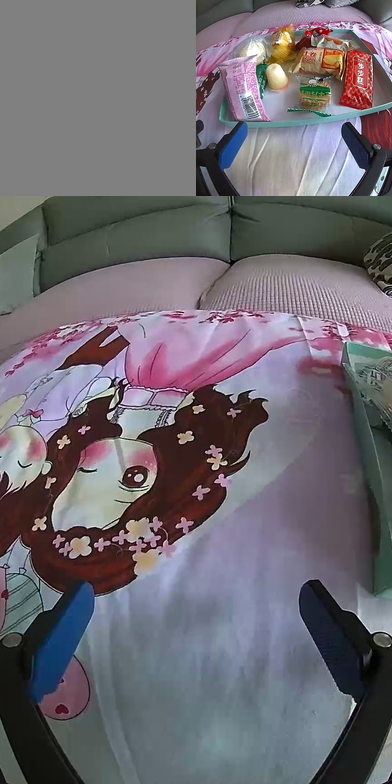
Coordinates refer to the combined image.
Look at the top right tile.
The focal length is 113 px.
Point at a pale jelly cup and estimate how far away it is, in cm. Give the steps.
Position in the image: (276, 76)
Edges: (274, 63), (279, 90)
Size in pixels = √((279 - 274)² + (90 - 63)²) = 27 px
Real size ≈ 4.6 cm
Depth = focal length × real size / size in pixels = 113 × 4.6 / 27 = 19.3 cm
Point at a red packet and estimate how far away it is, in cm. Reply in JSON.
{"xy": [357, 79], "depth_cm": 16.4}
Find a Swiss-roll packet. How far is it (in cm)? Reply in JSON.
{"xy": [319, 62], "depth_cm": 17.3}
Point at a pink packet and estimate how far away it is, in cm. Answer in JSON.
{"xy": [243, 89], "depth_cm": 13.2}
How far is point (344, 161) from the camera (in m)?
0.116
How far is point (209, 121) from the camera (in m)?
0.176
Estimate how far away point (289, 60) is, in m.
0.227
